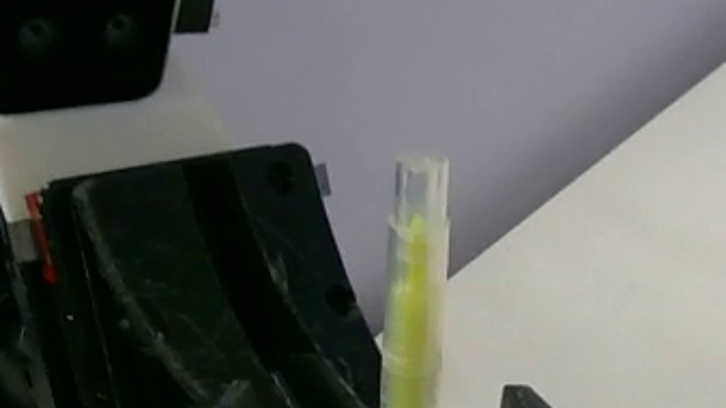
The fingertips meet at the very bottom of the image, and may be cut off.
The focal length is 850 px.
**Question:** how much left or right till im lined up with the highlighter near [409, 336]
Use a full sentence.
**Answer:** The lateral offset of the highlighter near [409, 336] from the gripper fingertips is 0.006 m right.

